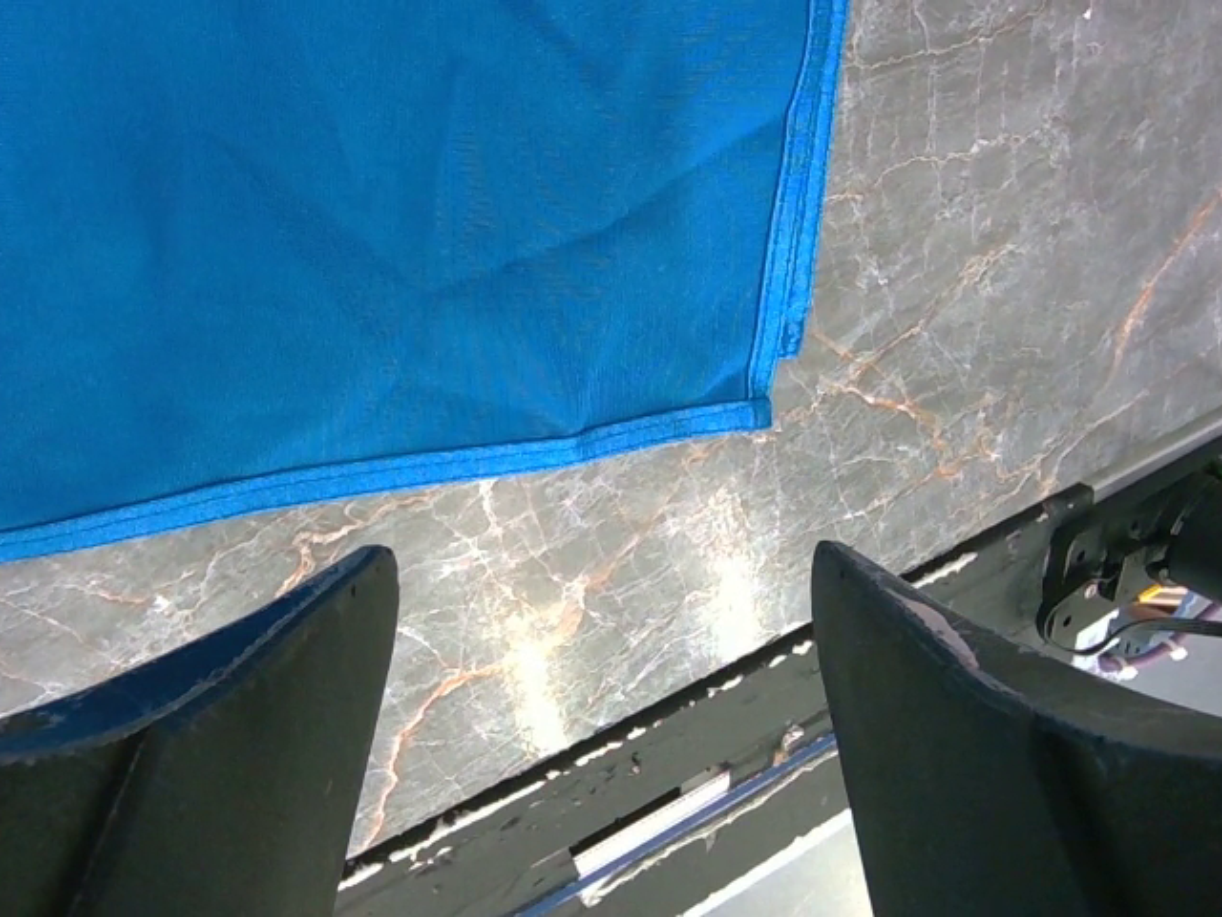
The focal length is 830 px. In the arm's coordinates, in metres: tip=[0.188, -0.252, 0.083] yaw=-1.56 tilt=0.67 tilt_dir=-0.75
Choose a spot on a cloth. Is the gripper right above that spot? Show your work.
Cloth: at (241, 256)
Going straight down, the gripper lands at: (461, 430)
Gap right in the picture ≈ -0.044 m
Gap up in the picture ≈ 0.047 m
Picture right, in the arm's axes = (cos(yaw), sin(yaw)) = (cos(-1.56), sin(-1.56)) = (0.011, -1.000)
Picture up, in the arm's axes = (-sin(yaw), cos(yaw)) = (1.000, 0.011)
Move = gap right × picture right + gap up × picture up = -0.044 × (0.011, -1.000) + 0.047 × (1.000, 0.011) = (0.047, 0.045) m
New position = tip + move = (0.188, -0.252) + (0.047, 0.045) = (0.235, -0.207) m
Distance to move = √(0.047² + 0.045²) = 0.065 m
Lined up (within 0.02 m)? 0.065 ≥ 0.02, so no
